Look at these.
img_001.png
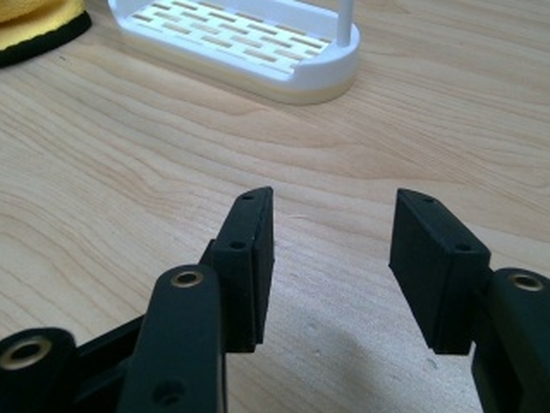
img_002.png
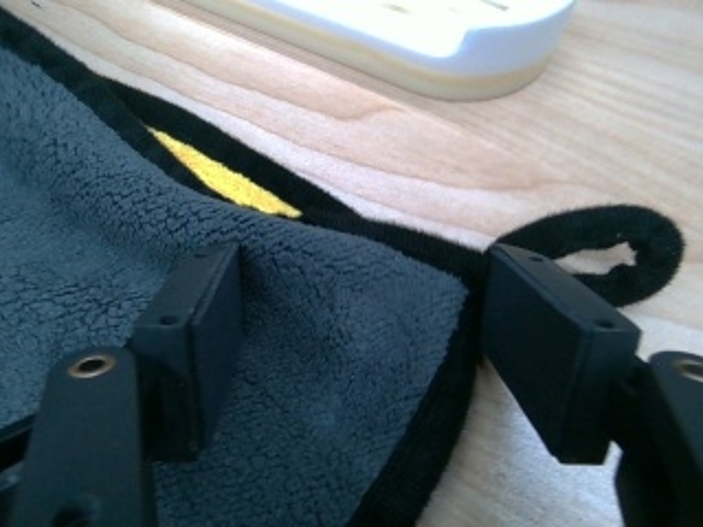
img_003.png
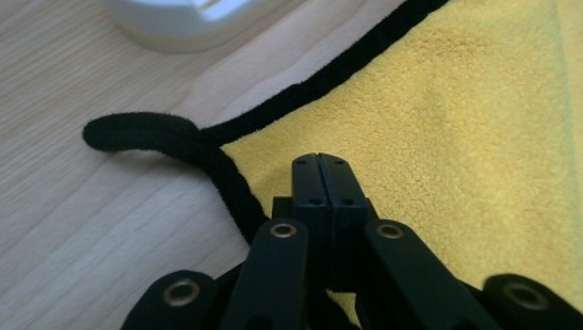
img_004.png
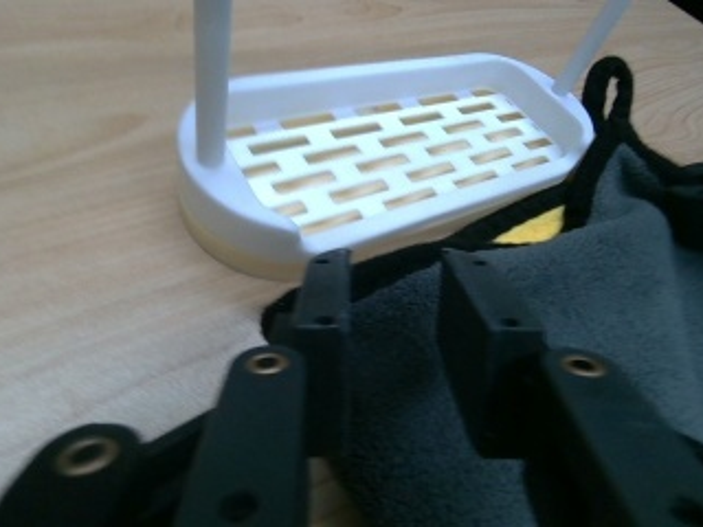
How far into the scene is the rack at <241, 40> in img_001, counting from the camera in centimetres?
23.0
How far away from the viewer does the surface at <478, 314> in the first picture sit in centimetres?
6.9
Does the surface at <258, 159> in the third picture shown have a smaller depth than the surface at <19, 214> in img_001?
yes
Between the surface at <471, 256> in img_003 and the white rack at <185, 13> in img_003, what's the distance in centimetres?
13.5
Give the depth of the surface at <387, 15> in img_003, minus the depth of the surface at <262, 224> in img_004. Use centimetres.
2.6
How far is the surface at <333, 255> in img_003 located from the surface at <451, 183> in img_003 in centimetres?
6.8
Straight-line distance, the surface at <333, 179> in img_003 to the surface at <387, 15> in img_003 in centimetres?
10.4
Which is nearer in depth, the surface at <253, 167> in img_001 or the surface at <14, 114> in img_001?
surface at <253, 167> in img_001
